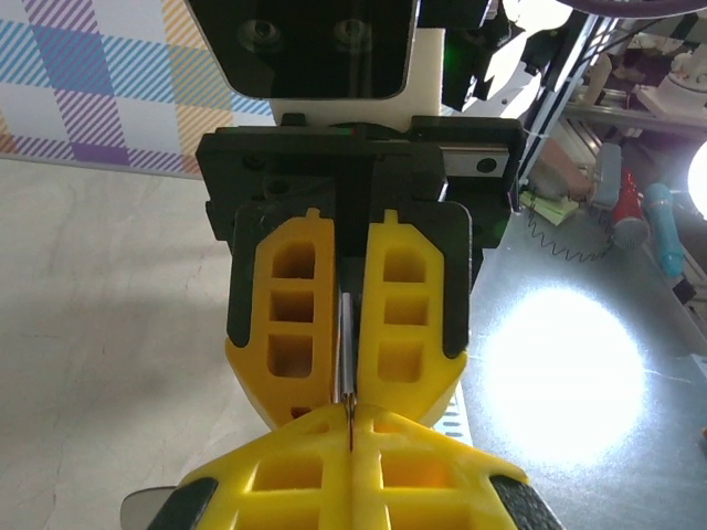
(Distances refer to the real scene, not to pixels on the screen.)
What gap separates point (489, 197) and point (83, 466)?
410 millimetres

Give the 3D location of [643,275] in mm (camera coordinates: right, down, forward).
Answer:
(455, 14, 661)

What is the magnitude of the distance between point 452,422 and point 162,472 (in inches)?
11.17

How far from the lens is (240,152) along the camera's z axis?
121 mm

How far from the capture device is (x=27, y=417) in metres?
0.392

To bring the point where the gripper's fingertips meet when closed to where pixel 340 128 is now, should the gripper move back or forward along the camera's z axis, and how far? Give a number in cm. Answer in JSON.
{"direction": "forward", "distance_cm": 3.5}

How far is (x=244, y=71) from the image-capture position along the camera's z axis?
0.312 feet

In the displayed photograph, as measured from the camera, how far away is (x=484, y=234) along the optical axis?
0.479 ft

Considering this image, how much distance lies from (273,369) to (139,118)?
0.701 metres

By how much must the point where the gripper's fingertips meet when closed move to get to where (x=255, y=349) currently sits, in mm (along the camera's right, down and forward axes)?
(-22, -16, 8)

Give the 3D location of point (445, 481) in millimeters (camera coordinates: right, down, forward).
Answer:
(16, 35, 69)

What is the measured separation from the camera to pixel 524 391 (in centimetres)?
49.4

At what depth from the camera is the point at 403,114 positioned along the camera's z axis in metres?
0.135

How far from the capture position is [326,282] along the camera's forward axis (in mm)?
105

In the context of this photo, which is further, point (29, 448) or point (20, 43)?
point (20, 43)

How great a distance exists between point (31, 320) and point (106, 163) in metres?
0.360

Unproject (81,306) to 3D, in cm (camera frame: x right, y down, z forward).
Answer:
(-29.7, 4.5, 48.0)

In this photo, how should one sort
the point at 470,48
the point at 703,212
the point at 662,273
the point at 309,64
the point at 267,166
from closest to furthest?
the point at 309,64, the point at 267,166, the point at 470,48, the point at 703,212, the point at 662,273

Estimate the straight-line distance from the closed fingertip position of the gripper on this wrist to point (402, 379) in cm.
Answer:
1.9

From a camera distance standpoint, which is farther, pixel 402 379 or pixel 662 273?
pixel 662 273

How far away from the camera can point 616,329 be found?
1.895ft

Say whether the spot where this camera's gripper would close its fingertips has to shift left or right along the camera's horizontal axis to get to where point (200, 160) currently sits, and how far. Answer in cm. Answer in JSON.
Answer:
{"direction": "left", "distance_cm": 4.3}

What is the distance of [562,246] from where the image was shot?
0.675 metres

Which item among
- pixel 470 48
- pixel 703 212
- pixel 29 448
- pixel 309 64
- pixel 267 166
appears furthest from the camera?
pixel 703 212

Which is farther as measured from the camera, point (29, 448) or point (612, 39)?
point (612, 39)

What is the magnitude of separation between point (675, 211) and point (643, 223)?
13.2 centimetres

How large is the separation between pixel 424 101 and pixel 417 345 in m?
0.074
